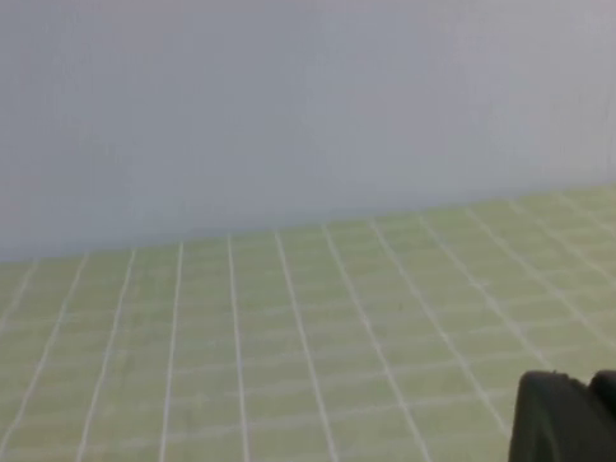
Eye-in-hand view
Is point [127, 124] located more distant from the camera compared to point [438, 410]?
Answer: Yes
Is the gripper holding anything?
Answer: No, nothing can be seen in the gripper.
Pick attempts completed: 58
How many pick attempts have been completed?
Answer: 58 pick attempts have been completed.
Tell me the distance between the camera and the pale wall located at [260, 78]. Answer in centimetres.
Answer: 64.6 centimeters
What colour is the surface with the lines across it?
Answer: It is a dull, pale green.
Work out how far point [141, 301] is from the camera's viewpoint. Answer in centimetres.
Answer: 58.4 centimeters
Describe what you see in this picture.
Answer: A dull green surface marked with a grid of pale lines, like tiles, stretches back to a plain pale blue-grey area, with part of a dark gripper in the bottom right corner.
